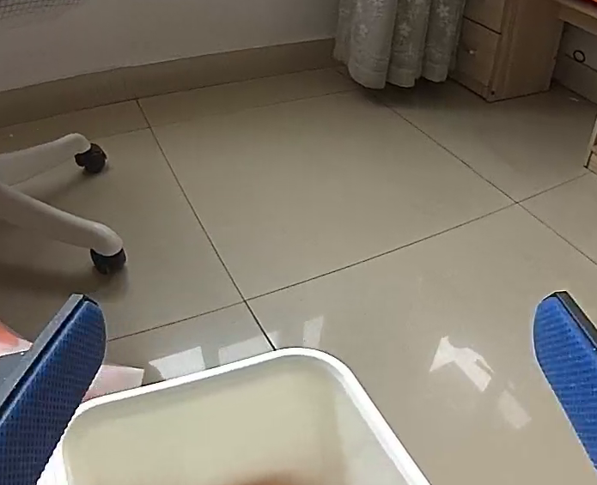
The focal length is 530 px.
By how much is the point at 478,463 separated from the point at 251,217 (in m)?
0.577

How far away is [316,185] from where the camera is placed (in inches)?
41.50

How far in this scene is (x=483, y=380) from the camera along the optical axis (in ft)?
2.318

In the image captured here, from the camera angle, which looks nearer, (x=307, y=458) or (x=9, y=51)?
(x=307, y=458)

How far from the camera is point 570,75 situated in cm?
148.9

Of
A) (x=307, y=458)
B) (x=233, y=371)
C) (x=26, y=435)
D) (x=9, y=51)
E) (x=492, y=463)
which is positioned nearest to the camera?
(x=26, y=435)

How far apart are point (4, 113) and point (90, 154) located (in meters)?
0.385

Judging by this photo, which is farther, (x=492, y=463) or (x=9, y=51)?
(x=9, y=51)

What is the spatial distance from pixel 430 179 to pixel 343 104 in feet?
1.220

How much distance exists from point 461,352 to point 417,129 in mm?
670

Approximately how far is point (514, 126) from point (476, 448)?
0.933 meters

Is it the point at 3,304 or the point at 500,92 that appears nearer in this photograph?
the point at 3,304

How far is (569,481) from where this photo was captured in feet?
1.883

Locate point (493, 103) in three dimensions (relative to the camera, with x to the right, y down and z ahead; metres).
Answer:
(0.551, -0.381, 1.386)

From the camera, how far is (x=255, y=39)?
1379mm

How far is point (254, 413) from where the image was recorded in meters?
0.419

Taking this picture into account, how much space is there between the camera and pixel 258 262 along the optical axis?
2.883ft

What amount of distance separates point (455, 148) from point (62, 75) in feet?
3.248

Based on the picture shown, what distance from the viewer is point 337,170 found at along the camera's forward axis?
1.093 m

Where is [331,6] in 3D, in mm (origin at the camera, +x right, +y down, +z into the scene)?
(91, -673, 1411)

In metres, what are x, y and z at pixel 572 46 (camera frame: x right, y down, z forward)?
(0.886, -0.604, 1.457)

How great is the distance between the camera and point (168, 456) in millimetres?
415

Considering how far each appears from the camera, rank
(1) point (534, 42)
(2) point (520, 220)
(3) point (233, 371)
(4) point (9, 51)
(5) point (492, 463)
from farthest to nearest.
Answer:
1. (1) point (534, 42)
2. (4) point (9, 51)
3. (2) point (520, 220)
4. (5) point (492, 463)
5. (3) point (233, 371)
